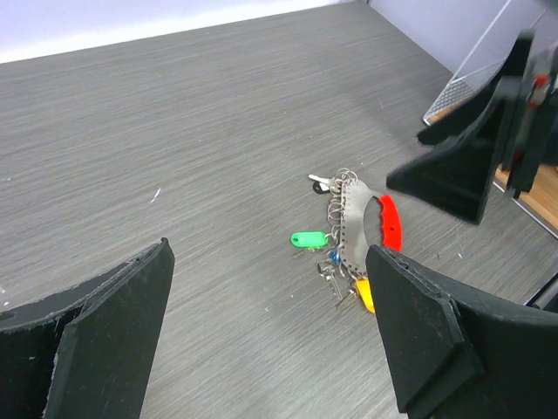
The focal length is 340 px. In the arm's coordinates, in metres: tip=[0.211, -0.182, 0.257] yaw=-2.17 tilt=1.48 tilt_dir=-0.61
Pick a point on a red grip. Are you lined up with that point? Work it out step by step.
Red grip: at (392, 235)
Where the gripper would land if lowered straight down: (234, 364)
Error right in the image ≈ 0.202 m
Error up in the image ≈ 0.167 m
Image right, in the arm's axes = (cos(yaw), sin(yaw)) = (cos(-2.17), sin(-2.17)) = (-0.564, -0.826)
Image up, in the arm's axes = (-sin(yaw), cos(yaw)) = (0.826, -0.564)
Move = error right × image right + error up × image up = 0.202 × (-0.564, -0.826) + 0.167 × (0.826, -0.564) = (0.024, -0.261) m
Target = tip + move = (0.211, -0.182) + (0.024, -0.261) = (0.235, -0.443) m
Distance to move = √(0.024² + (-0.261)²) = 0.262 m
Lined up (within 0.02 m)? 0.262 ≥ 0.02, so no
